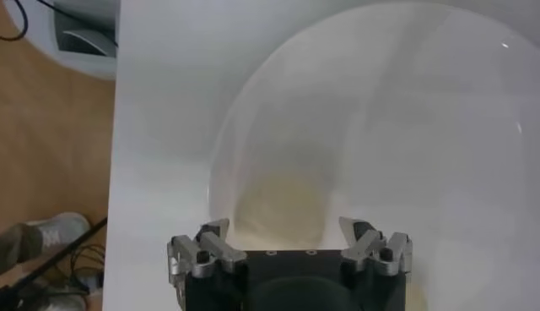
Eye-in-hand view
Query: Estimate the true distance between the baozi at pixel 283,211 and the spot at 300,200. (in cm) Return JSON.
Result: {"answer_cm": 1.9}
Query: What is the Euclidean distance between the spot at 360,204 and the spot at 5,147? (in cm) Return JSON.
Result: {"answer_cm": 133.6}
Query: Find the distance between the baozi at pixel 283,211 and the camera. (in cm) Return JSON.
Result: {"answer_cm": 25.0}
Query: Which is further off, the spot at 5,147 or the spot at 300,200? Return JSON.
Result: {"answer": "spot at 5,147"}
